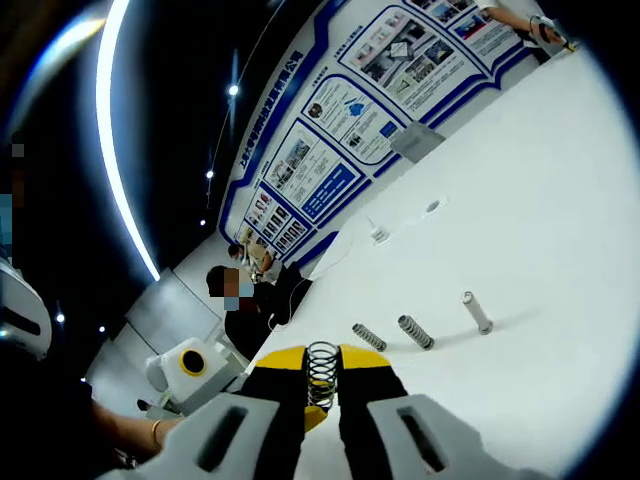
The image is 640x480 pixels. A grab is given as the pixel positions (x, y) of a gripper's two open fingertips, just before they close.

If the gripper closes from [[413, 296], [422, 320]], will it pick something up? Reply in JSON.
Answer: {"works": false, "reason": "misses"}

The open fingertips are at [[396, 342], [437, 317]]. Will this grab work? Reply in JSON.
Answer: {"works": true}

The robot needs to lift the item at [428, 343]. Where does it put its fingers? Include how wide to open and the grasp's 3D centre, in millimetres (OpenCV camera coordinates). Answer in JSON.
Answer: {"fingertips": [[398, 341], [436, 322]], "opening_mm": 52, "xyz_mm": [103, 94, 204]}

